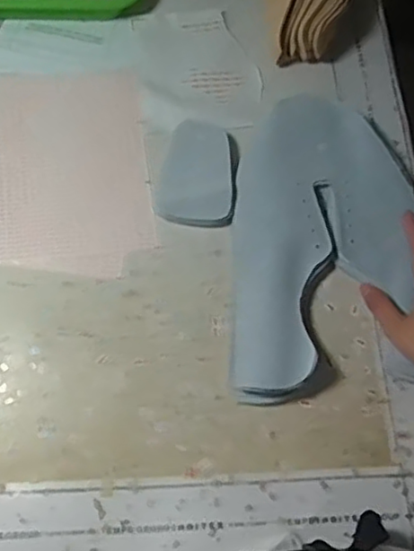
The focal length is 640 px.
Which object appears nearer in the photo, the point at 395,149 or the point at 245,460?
the point at 245,460

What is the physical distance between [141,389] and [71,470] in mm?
84

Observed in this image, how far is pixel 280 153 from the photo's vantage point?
0.615 meters

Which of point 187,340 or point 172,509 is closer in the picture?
point 172,509

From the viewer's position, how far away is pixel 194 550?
500 millimetres

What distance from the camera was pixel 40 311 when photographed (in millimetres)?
554

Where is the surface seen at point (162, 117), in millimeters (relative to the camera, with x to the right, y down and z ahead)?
(-44, -160, 638)

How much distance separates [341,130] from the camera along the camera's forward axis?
619 millimetres

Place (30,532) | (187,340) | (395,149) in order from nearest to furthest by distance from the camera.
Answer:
1. (30,532)
2. (187,340)
3. (395,149)

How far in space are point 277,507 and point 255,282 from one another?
18.6 centimetres

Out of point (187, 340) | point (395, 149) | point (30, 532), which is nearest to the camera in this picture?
point (30, 532)

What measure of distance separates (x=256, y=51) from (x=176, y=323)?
12.21 inches

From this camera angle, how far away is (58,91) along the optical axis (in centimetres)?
62.6

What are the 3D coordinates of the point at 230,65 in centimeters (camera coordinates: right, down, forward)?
(2.4, -22.0, 66.6)

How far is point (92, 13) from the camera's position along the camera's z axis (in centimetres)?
66.5

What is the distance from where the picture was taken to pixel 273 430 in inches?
21.23

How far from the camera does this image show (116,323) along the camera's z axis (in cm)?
55.8

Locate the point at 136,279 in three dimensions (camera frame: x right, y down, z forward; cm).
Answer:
(-6.4, 0.3, 57.6)

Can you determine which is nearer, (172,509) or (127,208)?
(172,509)

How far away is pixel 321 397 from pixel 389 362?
2.70 inches

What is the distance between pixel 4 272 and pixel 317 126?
324 millimetres

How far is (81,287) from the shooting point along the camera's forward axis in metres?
0.567

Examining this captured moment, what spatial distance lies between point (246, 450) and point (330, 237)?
204 mm
